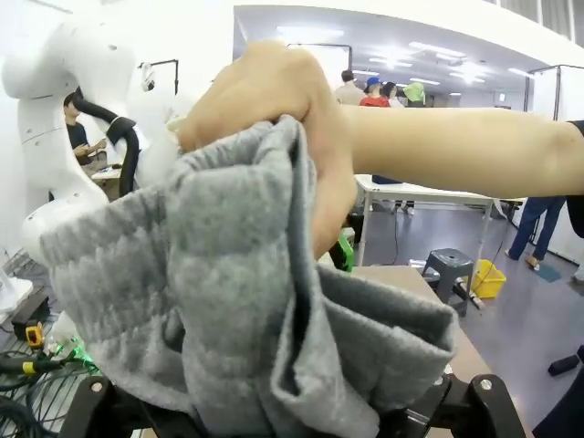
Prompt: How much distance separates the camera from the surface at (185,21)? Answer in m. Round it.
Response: Around 3.2 meters

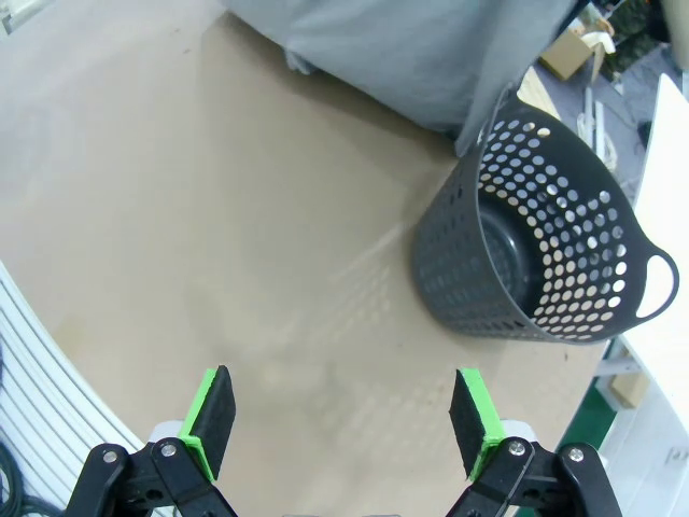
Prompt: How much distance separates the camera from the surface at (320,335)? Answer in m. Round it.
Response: Around 0.4 meters

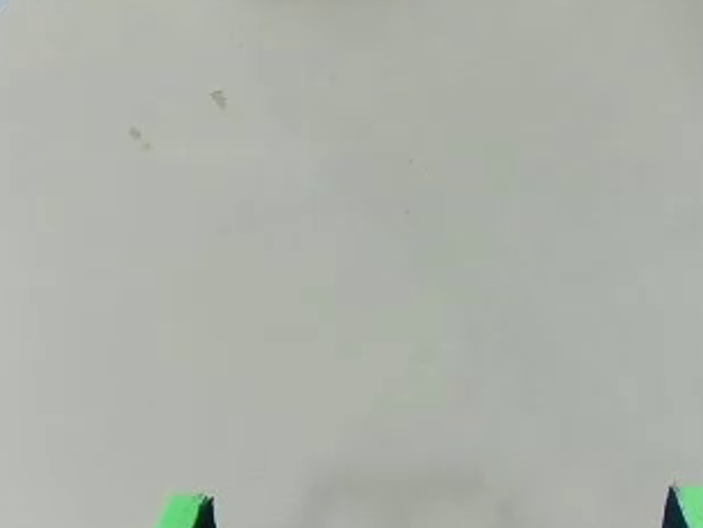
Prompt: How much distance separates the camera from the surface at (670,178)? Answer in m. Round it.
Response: Around 0.4 meters

